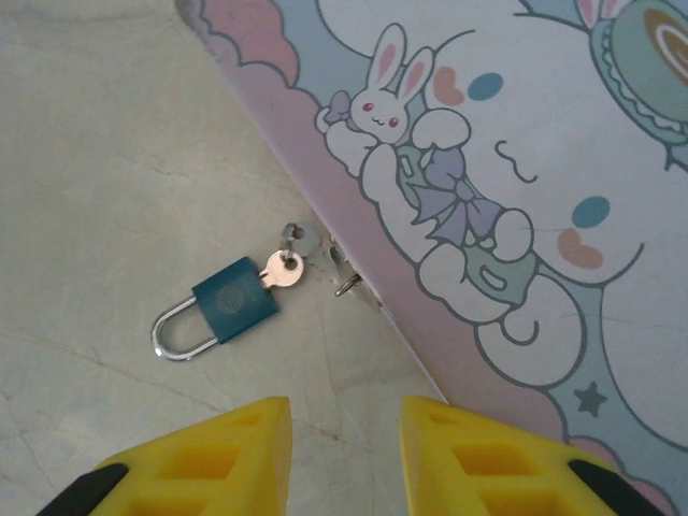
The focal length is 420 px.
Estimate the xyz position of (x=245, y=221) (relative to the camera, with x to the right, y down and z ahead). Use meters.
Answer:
(-0.037, -0.015, 0.169)

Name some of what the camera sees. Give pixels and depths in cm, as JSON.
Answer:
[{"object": "key", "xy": [283, 269], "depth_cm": 16.1}, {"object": "small metal hasp", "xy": [345, 285], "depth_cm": 16.0}, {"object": "small teal padlock", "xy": [228, 305], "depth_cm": 15.3}]

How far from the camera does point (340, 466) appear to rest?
15.1 centimetres

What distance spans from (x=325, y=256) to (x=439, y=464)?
10.8 cm

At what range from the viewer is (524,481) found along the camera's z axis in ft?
0.194

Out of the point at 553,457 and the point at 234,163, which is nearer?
the point at 553,457

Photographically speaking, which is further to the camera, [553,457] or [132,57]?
[132,57]

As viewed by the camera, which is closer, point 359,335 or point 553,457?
point 553,457

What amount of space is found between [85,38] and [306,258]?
0.145 metres

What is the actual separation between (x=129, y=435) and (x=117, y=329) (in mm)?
41

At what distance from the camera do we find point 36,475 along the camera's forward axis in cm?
15.9

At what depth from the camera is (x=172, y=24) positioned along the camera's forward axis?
18.7 cm

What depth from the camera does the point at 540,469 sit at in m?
0.062

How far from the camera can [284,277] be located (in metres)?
0.160

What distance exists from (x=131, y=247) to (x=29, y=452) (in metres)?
0.087

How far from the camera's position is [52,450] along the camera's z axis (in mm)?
160

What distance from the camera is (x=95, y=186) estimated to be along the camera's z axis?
6.97 inches

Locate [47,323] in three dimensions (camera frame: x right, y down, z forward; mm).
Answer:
(-118, 26, 169)
